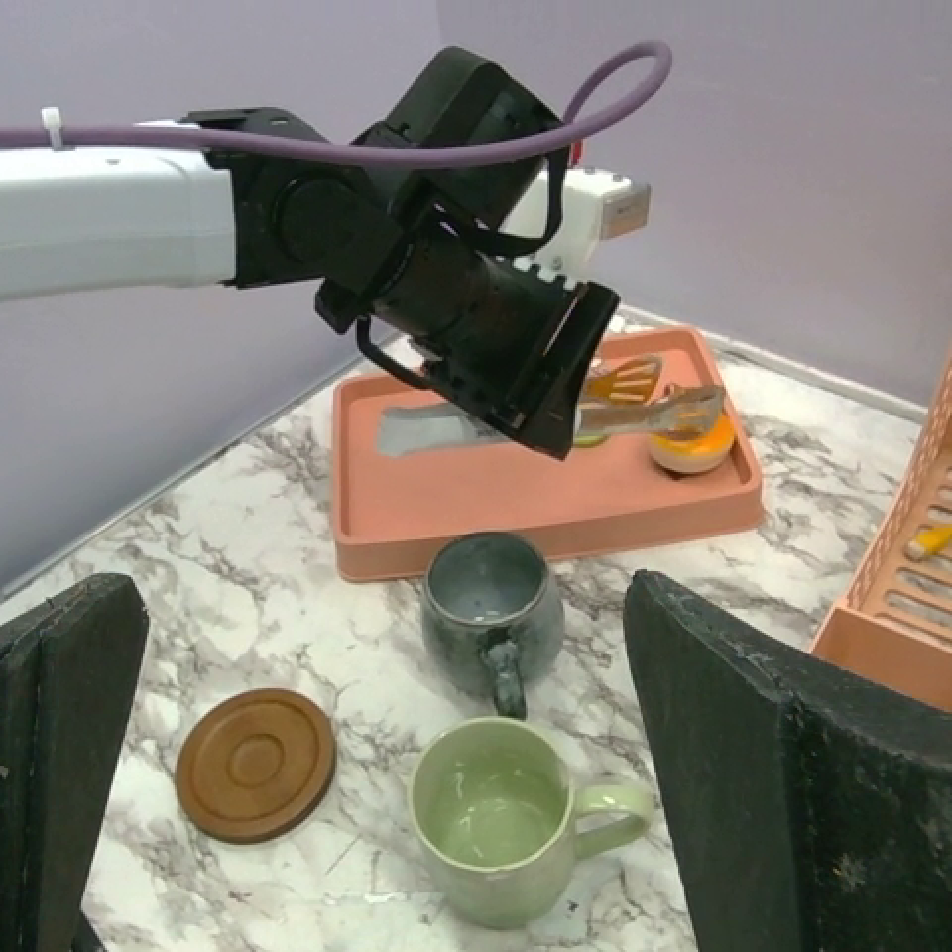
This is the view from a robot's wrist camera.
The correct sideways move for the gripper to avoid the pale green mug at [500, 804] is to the left.
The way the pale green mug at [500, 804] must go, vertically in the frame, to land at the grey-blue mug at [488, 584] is up.
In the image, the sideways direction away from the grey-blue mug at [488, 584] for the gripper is left.
